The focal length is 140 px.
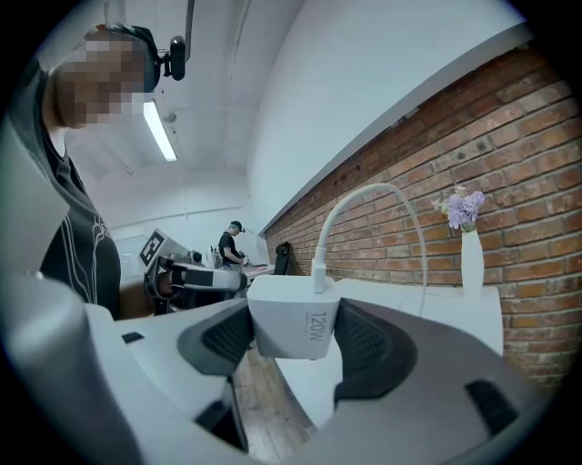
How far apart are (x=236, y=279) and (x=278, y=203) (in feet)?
4.407

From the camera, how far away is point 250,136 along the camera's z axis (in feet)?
7.409

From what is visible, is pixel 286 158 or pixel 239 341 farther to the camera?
pixel 286 158

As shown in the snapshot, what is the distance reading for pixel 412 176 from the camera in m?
0.431

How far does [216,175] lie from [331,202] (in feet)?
10.121

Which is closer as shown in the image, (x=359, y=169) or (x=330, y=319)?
(x=330, y=319)

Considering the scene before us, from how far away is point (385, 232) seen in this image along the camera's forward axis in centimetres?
59.1

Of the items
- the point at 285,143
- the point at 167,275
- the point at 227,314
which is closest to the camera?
the point at 227,314

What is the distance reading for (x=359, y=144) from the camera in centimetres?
55.2

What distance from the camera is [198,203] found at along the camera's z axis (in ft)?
8.766

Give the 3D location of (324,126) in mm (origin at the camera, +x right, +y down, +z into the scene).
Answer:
(181, -583, 644)

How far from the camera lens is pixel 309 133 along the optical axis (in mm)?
770

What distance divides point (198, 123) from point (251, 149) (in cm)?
105.6

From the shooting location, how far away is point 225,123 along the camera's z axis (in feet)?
5.995

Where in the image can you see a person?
[228,244]

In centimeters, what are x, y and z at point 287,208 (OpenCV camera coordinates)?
(-4.1, -24.9, 147.3)

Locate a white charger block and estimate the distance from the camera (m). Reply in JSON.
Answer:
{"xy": [292, 319], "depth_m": 0.076}

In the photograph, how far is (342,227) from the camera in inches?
33.89

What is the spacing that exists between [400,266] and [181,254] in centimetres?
77.6
